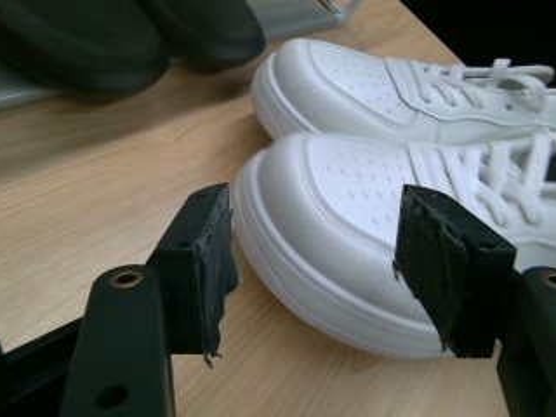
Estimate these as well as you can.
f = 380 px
distance from camera to the spot at pixel (304, 113) ... 22.5 centimeters
distance from camera to the spot at pixel (47, 112) ... 21.5 centimeters
distance from camera to the spot at pixel (459, 148) ... 19.9 centimeters
distance from camera to the spot at pixel (113, 66) ... 20.4 centimeters
distance from camera to the spot at pixel (216, 299) ... 8.9 centimeters
